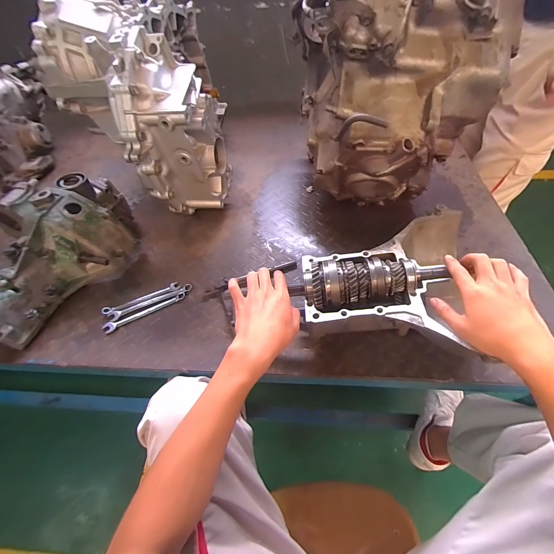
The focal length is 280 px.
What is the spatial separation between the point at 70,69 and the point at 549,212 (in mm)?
2387

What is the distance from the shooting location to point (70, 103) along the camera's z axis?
0.55m

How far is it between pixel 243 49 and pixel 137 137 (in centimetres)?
197.5

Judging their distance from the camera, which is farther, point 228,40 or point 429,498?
point 228,40

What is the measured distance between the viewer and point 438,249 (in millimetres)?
554

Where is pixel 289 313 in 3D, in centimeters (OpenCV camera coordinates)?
(1.8, 5.4, 41.0)

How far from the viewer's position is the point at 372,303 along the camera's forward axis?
0.47 m

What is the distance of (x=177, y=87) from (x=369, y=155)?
1.249 feet

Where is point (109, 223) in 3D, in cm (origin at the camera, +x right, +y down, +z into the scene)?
(-36.5, -11.6, 61.8)

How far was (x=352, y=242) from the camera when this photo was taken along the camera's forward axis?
67.3 cm

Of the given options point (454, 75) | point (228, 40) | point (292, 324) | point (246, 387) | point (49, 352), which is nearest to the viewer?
point (246, 387)

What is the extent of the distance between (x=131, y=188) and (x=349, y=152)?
653 millimetres

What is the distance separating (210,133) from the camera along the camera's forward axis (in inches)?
24.06

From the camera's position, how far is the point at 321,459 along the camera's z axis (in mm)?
989

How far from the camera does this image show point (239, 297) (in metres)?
0.42

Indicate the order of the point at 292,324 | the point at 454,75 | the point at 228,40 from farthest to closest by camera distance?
the point at 228,40 → the point at 454,75 → the point at 292,324

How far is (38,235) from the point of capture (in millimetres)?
576

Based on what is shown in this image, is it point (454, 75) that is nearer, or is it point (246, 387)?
point (246, 387)

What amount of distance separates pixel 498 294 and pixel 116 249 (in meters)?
0.70

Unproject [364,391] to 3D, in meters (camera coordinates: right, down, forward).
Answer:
(0.327, 0.425, 1.054)

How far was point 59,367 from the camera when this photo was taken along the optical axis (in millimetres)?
517

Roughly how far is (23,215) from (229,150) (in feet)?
1.93

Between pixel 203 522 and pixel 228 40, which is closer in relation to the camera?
pixel 203 522
